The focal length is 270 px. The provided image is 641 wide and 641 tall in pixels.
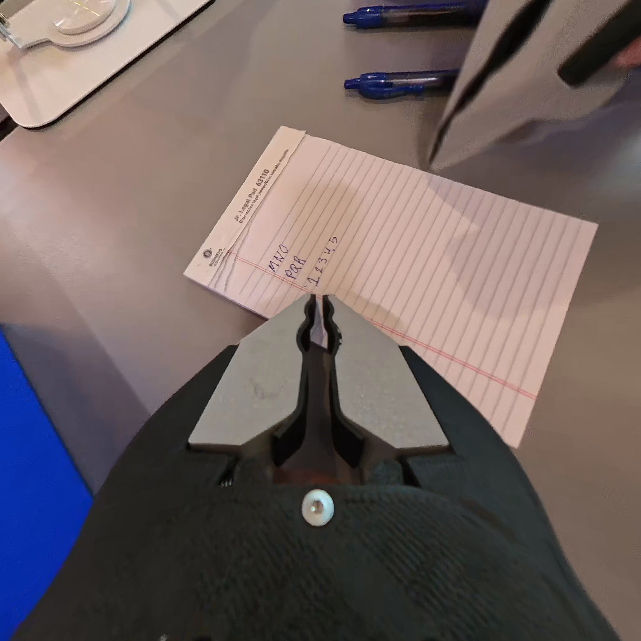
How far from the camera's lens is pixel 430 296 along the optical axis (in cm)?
15.1

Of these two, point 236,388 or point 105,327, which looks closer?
point 236,388

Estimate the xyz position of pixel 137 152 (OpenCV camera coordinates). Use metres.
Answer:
(-0.143, -0.131, 0.210)

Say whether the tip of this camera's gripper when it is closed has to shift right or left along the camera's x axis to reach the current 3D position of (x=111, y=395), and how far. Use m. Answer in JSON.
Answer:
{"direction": "left", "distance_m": 0.125}

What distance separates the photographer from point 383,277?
0.517 feet

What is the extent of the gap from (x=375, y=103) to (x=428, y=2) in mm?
106

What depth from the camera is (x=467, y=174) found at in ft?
0.551

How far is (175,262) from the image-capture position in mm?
180

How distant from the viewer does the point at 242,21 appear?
23.3 cm

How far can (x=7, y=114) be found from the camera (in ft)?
0.794

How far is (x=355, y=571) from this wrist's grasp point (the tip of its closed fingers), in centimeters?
12.3

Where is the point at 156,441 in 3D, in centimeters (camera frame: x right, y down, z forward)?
(-4.0, 2.9, 6.5)

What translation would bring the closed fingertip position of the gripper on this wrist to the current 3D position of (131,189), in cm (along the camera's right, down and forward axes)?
(-14.1, -8.3, 4.8)

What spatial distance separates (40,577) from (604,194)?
322 mm

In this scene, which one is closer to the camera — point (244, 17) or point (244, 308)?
point (244, 308)

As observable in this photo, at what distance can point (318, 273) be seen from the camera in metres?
0.164

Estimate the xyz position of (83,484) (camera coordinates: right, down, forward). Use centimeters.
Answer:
(-13.0, 9.0, 14.8)

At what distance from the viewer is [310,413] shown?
14.4 cm

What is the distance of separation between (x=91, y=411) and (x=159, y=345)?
0.054 m

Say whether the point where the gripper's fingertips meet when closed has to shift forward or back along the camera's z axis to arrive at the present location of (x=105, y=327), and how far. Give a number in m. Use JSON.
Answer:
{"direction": "forward", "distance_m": 0.021}

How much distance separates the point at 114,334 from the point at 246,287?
0.090 meters

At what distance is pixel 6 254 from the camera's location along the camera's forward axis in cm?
20.0

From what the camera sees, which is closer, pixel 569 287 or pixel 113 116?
pixel 569 287

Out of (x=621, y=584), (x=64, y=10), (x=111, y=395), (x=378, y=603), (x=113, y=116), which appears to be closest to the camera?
(x=378, y=603)

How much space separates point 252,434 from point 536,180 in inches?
8.15

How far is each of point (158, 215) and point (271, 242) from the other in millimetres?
90

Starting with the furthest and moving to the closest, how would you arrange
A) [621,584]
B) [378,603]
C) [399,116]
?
[399,116] → [621,584] → [378,603]
